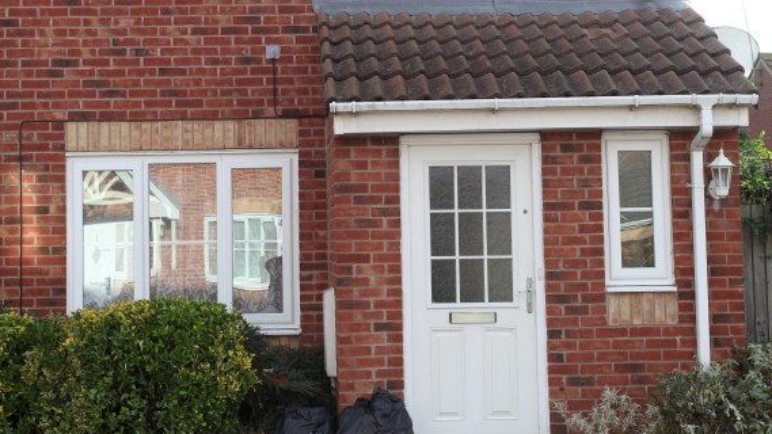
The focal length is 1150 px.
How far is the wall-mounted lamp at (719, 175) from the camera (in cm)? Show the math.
Opposite edges: (721, 149), (720, 201)
Physical size ≈ 38.0 cm
Apparent size = √((721 − 720)² + (201 − 149)²) = 52 px
Distance from the camera = focal length × physical size ÷ apparent size = 1150 × 38.0 ÷ 52 = 840.4 cm
